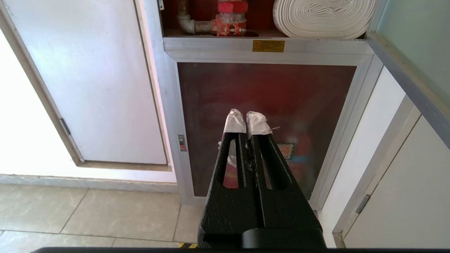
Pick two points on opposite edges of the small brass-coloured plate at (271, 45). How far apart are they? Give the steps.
True span: about 9.1 cm
Edges: (253, 45), (284, 46)
Apparent span = sqrt((284 - 253)^2 + (46 - 45)^2) = 31 px
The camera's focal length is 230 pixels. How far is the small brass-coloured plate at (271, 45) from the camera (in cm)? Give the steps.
Distance = focal length * true span / apparent span = 230 * 9.1 / 31 = 67.5 cm
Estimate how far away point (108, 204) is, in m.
1.36
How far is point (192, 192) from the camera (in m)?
1.11
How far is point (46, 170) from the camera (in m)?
1.41
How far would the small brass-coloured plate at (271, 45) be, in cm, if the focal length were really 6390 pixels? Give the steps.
Distance = focal length * true span / apparent span = 6390 * 9.1 / 31 = 1875.8 cm
